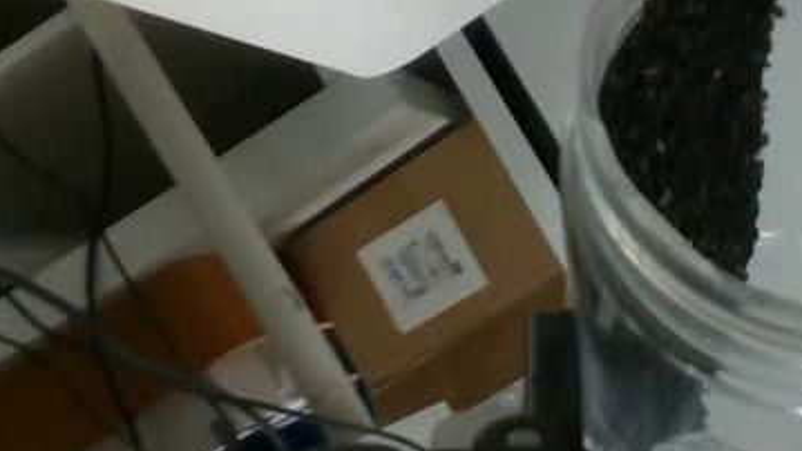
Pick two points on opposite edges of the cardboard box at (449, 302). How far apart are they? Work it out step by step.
Physical size: about 23.5 cm
Edge pixels: (375, 183), (501, 386)
Size in pixels = sqrt((501 - 375)^2 + (386 - 183)^2) = 239 px
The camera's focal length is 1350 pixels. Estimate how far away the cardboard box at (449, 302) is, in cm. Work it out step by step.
Depth = focal length * physical size / size in pixels = 1350 * 23.5 / 239 = 132.7 cm
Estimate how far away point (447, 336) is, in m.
1.311
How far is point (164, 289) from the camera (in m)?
1.204
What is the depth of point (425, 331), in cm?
131.7
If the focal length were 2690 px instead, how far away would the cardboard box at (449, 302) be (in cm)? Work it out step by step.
Depth = focal length * physical size / size in pixels = 2690 * 23.5 / 239 = 264.5 cm
